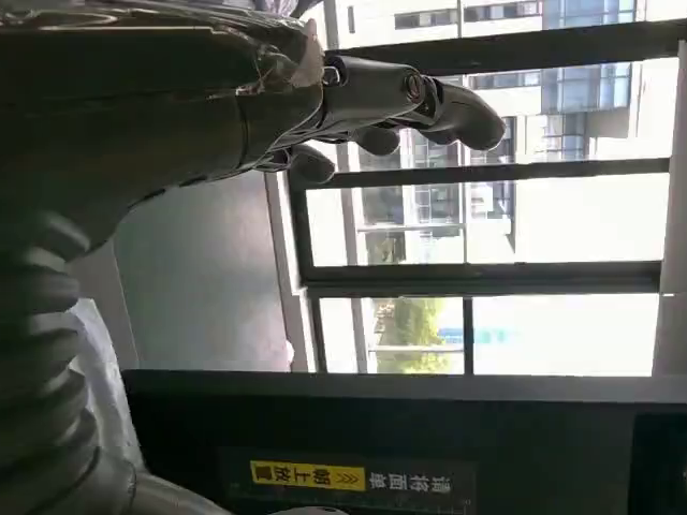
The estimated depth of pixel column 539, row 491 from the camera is thirty-one centimetres.
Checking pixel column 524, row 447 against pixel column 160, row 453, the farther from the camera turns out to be pixel column 160, row 453.
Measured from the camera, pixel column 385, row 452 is thirty-four centimetres away.
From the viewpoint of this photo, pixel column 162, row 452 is forty centimetres away.
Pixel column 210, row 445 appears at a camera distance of thirty-eight centimetres.
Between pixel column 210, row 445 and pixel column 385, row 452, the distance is fourteen centimetres.
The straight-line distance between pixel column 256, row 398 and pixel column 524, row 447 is twenty centimetres.
